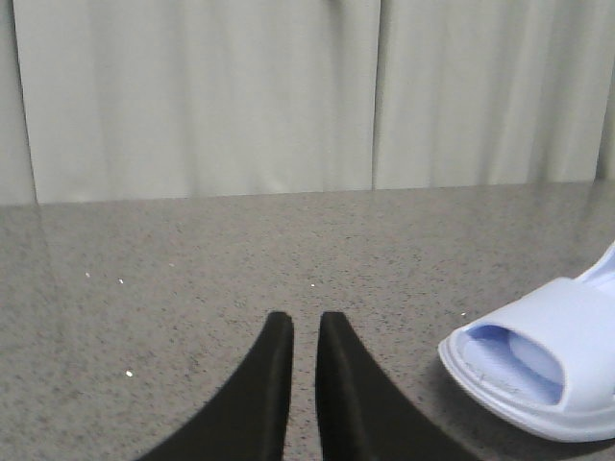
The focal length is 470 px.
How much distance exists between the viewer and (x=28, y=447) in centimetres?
25.6

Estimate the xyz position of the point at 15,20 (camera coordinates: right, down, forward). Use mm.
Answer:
(-311, -203, 508)

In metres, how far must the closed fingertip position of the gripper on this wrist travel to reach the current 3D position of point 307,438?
0.177

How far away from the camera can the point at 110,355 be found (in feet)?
1.069

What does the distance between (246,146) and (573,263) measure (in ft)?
1.335

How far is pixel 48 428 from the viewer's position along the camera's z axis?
26.8 cm

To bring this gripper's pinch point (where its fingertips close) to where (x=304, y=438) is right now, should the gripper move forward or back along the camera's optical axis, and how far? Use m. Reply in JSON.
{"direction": "forward", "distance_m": 0.150}

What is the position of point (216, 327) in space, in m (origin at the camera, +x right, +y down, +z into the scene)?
(-0.069, 0.088, 0.358)

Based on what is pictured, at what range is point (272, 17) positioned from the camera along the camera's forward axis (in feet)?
1.892

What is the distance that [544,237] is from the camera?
54.3 centimetres

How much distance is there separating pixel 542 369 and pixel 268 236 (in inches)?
11.87

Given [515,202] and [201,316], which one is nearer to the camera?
[201,316]

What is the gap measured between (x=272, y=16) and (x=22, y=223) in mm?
371

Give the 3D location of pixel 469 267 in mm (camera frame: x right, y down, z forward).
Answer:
(158, 55, 467)

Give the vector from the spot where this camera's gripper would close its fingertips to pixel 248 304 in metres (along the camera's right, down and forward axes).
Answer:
(-0.049, 0.044, 0.273)

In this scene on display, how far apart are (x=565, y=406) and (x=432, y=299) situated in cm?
17.3

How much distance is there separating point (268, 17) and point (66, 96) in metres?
0.251

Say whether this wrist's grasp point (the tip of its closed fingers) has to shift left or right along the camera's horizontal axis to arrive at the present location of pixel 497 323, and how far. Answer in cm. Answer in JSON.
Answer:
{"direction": "right", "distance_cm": 11.5}

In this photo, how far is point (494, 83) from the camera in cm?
68.9

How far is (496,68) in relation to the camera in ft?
2.239

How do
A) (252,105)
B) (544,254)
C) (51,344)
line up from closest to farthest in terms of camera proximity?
(51,344)
(544,254)
(252,105)

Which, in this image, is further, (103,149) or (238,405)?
(103,149)

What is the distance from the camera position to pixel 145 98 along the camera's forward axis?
56.8 cm

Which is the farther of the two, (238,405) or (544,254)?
(544,254)

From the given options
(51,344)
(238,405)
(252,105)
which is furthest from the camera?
(252,105)

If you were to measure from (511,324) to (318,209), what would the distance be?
1.114 feet

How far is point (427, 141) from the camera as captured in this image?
2.242 feet
